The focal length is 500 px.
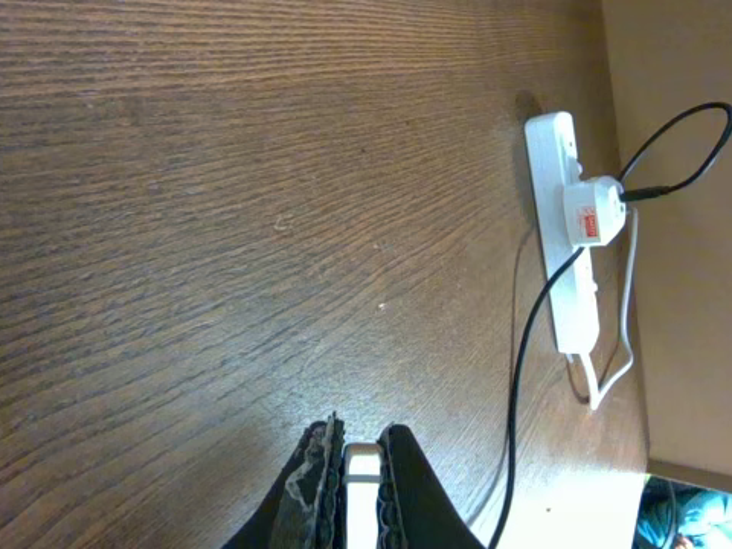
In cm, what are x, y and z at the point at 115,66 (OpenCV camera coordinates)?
(-6.9, -5.7, 13.6)

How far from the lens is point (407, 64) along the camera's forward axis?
0.257 meters

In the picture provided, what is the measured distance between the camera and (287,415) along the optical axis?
181 millimetres

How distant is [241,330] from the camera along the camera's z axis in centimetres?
16.6

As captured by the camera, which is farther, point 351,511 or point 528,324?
point 528,324

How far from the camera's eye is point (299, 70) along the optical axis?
0.635ft

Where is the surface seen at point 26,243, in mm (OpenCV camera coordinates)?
(-81, -7, 117)

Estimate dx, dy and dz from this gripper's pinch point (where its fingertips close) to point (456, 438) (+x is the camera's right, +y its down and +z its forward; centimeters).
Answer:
(5.2, 6.0, 18.8)

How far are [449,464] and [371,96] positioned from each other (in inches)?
7.78

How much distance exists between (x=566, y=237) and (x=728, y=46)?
1.463 feet

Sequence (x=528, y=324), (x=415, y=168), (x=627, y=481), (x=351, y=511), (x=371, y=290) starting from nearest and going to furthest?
(x=351, y=511) → (x=371, y=290) → (x=415, y=168) → (x=528, y=324) → (x=627, y=481)

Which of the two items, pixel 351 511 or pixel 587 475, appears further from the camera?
pixel 587 475

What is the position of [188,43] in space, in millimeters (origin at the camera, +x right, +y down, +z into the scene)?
(-55, -72, 154)

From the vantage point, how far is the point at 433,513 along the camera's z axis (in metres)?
0.062

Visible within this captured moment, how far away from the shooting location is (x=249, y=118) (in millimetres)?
172

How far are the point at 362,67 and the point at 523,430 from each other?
0.280 metres

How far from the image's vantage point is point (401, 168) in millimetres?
248

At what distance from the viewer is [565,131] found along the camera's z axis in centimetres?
39.6

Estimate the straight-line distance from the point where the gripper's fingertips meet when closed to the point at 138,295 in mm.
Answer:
82

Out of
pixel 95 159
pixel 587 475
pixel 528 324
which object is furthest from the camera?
pixel 587 475

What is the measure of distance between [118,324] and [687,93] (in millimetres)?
765

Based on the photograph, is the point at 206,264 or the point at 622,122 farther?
the point at 622,122

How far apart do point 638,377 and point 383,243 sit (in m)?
0.698

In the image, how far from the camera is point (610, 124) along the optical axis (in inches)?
26.54

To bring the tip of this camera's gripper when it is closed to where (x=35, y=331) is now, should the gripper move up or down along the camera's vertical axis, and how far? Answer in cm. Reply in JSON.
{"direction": "up", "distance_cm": 2.0}

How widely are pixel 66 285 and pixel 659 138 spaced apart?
2.545 feet

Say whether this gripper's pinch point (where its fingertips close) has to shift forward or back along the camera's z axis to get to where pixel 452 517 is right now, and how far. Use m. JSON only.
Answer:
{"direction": "back", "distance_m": 0.034}
